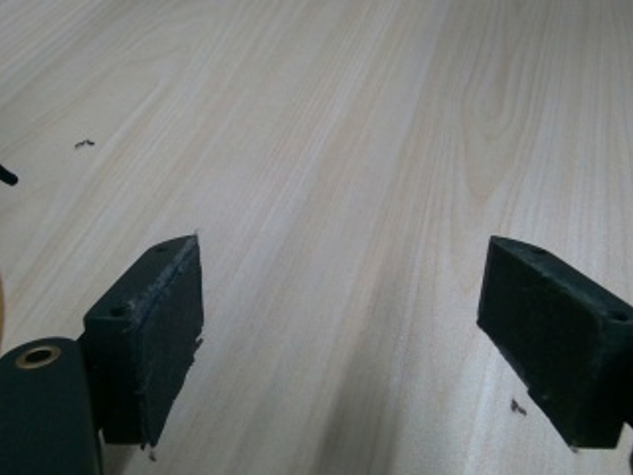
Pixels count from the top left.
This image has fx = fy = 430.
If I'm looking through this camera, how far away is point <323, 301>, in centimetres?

15.3

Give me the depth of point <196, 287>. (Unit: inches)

3.7

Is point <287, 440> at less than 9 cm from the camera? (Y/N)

N

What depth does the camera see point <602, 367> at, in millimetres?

69

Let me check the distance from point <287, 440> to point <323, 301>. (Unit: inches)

1.8

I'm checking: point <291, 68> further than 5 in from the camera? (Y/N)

Y

